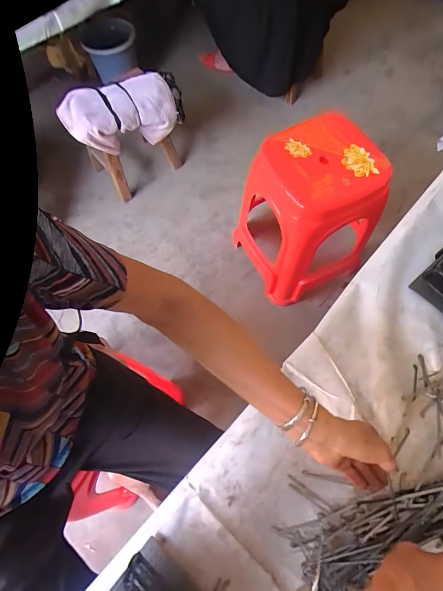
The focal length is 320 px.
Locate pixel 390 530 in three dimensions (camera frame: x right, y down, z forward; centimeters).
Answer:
(22.0, 30.7, 41.3)

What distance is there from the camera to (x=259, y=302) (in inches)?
48.32

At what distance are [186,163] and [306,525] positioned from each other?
4.603ft

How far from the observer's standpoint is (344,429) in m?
0.354

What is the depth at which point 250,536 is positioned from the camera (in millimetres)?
430

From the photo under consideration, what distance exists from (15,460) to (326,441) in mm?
374

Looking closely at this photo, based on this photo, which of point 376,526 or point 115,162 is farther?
point 115,162

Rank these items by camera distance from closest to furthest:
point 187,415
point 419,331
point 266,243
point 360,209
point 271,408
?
point 271,408 → point 419,331 → point 187,415 → point 360,209 → point 266,243

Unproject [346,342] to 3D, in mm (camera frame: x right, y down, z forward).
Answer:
(207, 79, 527)

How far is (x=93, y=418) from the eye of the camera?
1.760ft

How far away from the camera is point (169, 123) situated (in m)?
1.225

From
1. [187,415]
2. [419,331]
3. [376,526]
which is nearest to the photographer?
[376,526]

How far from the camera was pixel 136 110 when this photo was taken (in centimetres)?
116.4

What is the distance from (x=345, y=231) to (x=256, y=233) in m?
0.361

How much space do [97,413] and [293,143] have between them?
81.0 cm

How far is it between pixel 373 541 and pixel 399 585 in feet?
0.358

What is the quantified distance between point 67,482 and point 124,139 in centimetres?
146.3

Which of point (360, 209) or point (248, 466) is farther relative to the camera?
point (360, 209)

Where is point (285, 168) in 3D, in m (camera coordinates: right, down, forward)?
(0.171, -0.336, 0.838)

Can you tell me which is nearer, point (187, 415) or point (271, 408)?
point (271, 408)

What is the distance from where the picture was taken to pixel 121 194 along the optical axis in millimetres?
1426

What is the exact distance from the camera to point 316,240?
890 millimetres

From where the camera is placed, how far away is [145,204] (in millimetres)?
1531
